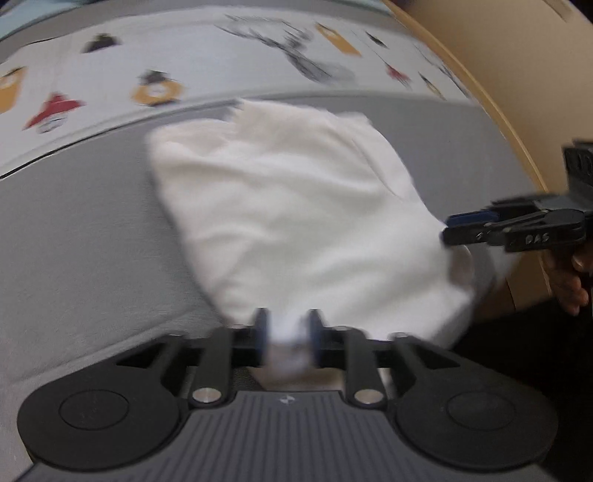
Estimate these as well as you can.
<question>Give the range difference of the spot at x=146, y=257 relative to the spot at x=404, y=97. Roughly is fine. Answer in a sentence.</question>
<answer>That's about -236mm.</answer>
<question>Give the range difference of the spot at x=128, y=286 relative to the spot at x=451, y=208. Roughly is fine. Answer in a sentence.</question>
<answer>That's about -167mm.</answer>
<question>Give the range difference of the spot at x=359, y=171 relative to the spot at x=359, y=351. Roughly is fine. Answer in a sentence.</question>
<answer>That's about 125mm.</answer>
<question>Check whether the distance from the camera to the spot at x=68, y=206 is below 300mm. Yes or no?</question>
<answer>Yes.</answer>
